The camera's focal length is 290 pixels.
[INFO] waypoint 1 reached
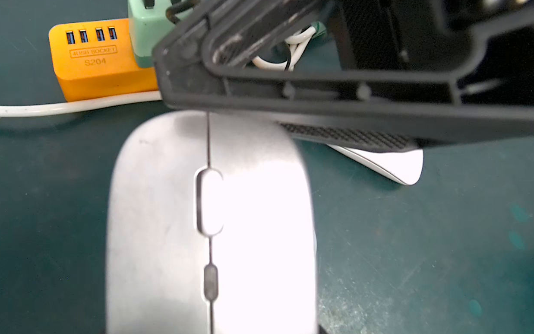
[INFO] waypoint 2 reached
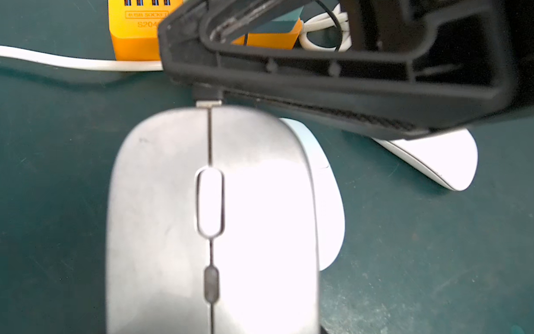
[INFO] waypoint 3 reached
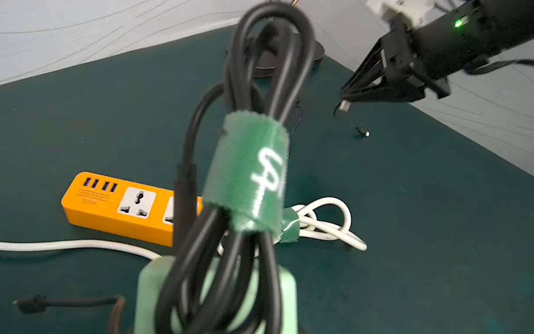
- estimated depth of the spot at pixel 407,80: 34.0 cm
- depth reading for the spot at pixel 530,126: 57.6 cm
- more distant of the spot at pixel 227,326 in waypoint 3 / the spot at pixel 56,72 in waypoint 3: the spot at pixel 56,72 in waypoint 3
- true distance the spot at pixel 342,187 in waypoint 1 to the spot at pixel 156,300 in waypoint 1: 22.2 cm
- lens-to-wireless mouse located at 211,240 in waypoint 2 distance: 7.5 cm
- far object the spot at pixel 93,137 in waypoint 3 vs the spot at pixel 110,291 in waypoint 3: the spot at pixel 93,137 in waypoint 3
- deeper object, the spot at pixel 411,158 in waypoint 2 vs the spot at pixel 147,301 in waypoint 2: the spot at pixel 411,158 in waypoint 2
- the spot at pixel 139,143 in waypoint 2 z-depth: 7.7 cm
